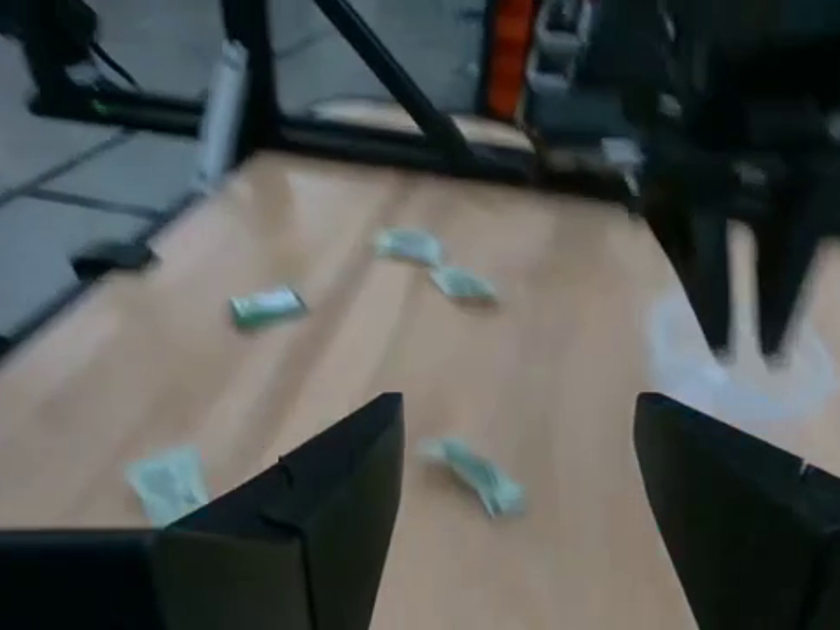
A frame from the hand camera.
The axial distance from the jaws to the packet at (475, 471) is 159 millimeters.
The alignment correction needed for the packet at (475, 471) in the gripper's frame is 4 millimeters left and 128 millimeters down.
